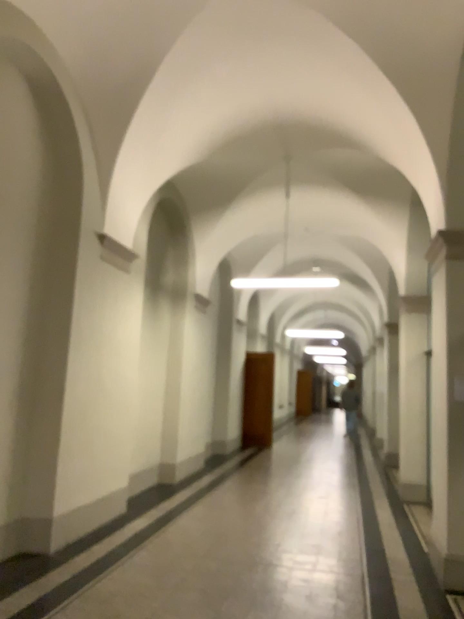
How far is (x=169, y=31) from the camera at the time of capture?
4891mm

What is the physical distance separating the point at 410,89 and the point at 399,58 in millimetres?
303

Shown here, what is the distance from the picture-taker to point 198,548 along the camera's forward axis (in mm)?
4910

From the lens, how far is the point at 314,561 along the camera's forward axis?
15.5ft

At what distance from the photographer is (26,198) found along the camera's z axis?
4742 mm

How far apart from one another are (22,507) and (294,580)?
2.41m

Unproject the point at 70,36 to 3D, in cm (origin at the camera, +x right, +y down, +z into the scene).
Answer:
(-139, -231, 450)

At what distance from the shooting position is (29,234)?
480 centimetres

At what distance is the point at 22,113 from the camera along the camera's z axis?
462cm

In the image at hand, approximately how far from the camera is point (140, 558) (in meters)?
4.61

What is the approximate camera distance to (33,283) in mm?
4934

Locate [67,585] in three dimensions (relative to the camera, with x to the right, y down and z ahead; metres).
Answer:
(-1.24, 2.08, 3.97)

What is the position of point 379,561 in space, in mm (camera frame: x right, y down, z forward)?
(1302, 2250, 4691)

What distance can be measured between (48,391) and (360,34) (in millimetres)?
4200

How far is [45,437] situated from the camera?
188 inches
